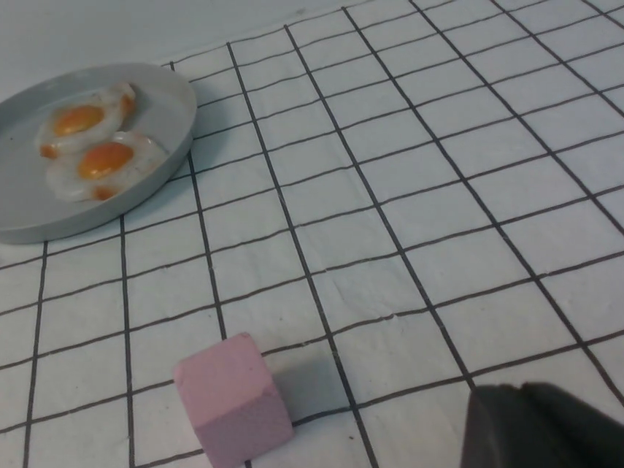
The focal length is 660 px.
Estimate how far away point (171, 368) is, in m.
0.309
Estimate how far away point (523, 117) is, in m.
0.378
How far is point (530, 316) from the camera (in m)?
0.283
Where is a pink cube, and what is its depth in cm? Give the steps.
Pixel: (234, 406)
Endpoints: (207, 349), (256, 455)
Span in the image = sqrt((256 - 207)^2 + (455 - 349)^2) = 117 px
Physical span: about 4.6 cm
Distance from the camera = focal length * physical span / span in the image = 660 * 4.6 / 117 = 25.9 cm
